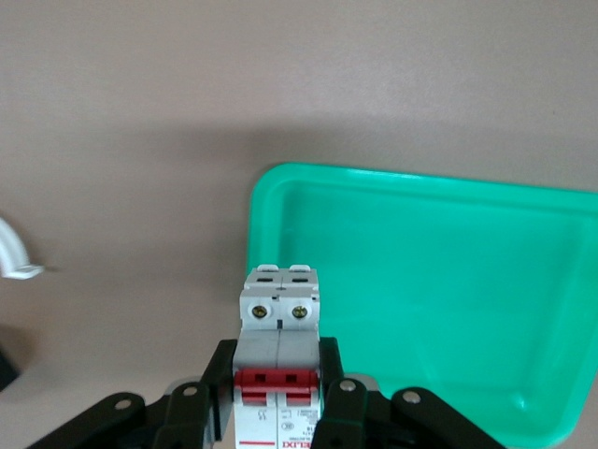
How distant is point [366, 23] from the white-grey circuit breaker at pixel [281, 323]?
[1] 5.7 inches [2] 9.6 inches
2
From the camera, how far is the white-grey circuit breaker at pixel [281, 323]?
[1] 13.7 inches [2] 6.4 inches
2
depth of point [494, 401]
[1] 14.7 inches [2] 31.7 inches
1
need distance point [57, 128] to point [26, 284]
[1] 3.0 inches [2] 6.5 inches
2
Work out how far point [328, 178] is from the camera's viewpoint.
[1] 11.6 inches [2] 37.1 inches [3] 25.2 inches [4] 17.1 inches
1
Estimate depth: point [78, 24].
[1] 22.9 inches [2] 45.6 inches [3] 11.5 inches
3
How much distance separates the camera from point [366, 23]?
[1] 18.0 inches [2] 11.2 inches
2
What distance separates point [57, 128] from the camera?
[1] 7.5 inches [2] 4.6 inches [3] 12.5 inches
3
